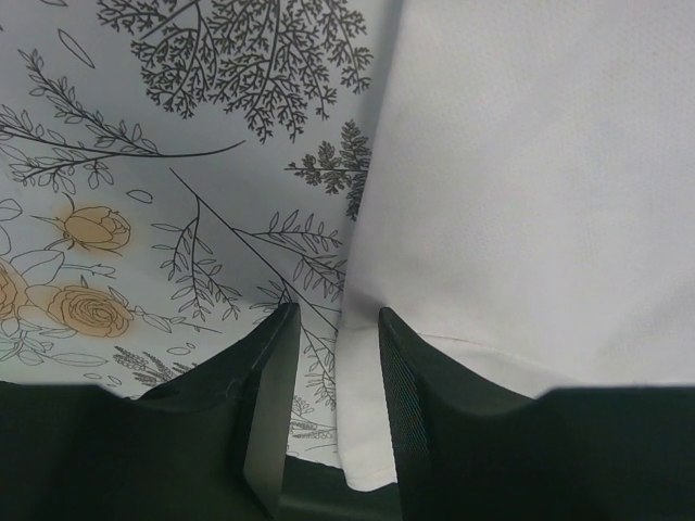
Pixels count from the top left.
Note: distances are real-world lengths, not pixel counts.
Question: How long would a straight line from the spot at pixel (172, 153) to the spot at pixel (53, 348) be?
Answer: The distance of the spot at pixel (172, 153) from the spot at pixel (53, 348) is about 4.1 inches.

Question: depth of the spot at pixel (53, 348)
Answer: The spot at pixel (53, 348) lies at roughly 6.5 inches from the camera.

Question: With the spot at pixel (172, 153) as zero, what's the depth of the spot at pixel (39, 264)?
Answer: The additional distance from the camera to the spot at pixel (39, 264), beyond the spot at pixel (172, 153), is 0.9 inches.

